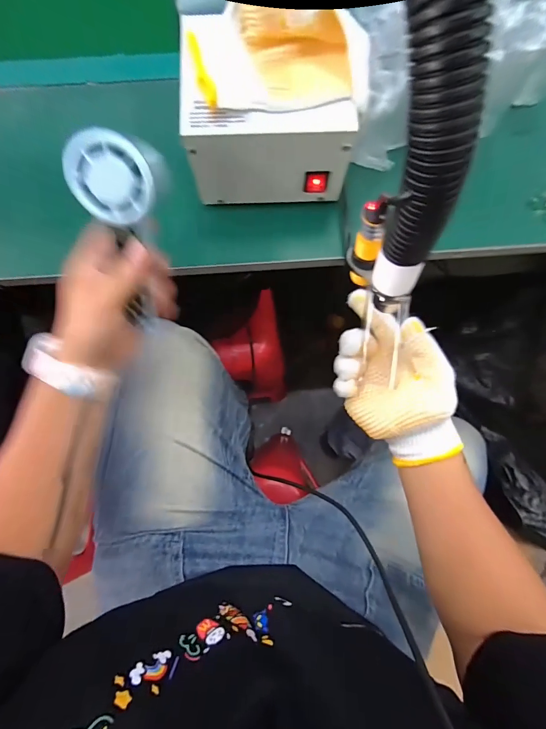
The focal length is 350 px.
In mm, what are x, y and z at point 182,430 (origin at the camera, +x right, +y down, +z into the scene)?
(-108, 79, 419)

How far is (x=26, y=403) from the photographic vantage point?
30.9cm

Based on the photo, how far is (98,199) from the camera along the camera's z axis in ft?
0.849

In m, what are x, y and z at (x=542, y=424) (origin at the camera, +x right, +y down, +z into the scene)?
(0.451, 0.101, 0.588)

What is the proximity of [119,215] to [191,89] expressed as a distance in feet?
0.486

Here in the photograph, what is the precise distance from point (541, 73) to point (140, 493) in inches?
25.63

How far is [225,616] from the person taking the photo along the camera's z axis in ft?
0.871

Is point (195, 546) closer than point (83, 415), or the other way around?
point (83, 415)

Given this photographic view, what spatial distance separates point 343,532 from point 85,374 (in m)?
0.377

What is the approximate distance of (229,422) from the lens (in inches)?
18.89

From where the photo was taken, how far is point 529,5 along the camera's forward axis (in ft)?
1.114

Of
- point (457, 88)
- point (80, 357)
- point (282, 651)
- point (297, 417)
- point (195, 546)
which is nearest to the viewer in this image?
point (457, 88)

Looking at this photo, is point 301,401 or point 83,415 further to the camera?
point 301,401

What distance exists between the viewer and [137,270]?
28.7 centimetres

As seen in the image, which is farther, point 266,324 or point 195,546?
point 266,324

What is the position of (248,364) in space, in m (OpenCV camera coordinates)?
(-0.043, 0.000, 0.624)

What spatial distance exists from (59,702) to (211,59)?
1.529ft

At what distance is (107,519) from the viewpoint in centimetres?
41.0

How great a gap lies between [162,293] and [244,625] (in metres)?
0.280

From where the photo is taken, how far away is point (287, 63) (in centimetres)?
32.1

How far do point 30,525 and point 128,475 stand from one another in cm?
9.7

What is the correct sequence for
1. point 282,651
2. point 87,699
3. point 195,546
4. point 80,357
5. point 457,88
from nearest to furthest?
point 457,88
point 87,699
point 282,651
point 80,357
point 195,546

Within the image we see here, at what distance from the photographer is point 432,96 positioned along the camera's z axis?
0.437ft
